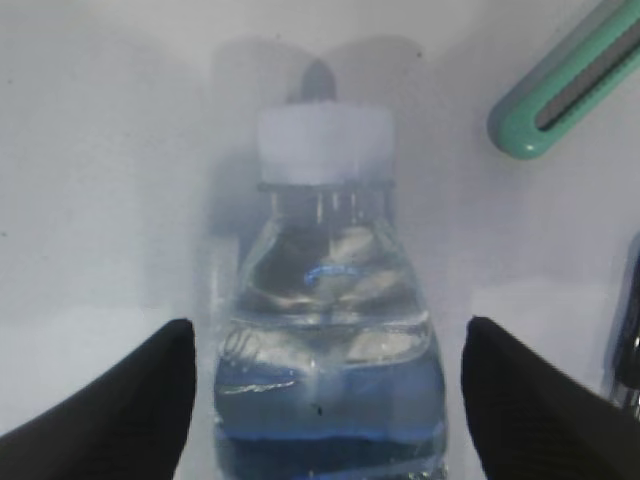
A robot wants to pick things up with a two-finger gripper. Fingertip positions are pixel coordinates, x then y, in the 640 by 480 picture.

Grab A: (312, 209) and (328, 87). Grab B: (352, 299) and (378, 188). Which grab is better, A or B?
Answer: A

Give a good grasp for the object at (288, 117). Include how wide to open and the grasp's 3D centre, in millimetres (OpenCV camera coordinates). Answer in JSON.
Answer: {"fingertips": [[306, 69], [308, 220]], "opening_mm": 40, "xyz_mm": [-4, -20, 130]}

